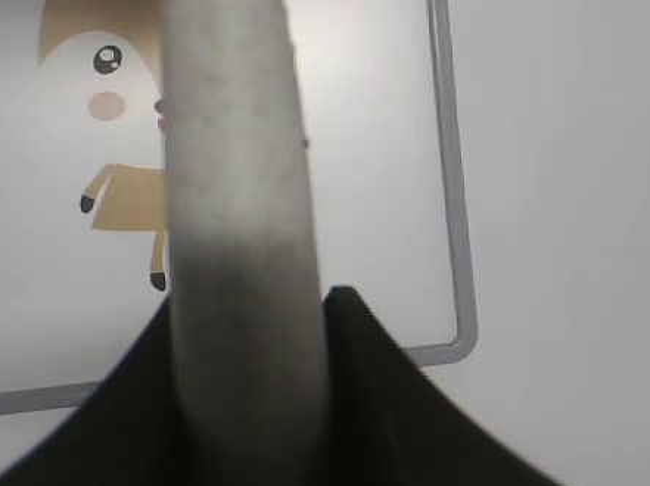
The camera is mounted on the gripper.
sensor-to-pixel <5, 426> distance - 26.8 cm
farthest of pixel <624, 302> and the handle at <233, 134> - pixel <624, 302>
camera range to pixel <646, 146> - 29.0 cm
pixel <571, 25> range from camera - 28.3 cm
pixel <18, 424> distance to camera - 26.9 cm
3D dist pixel <571, 25> to the handle at <233, 134> - 23.8 cm
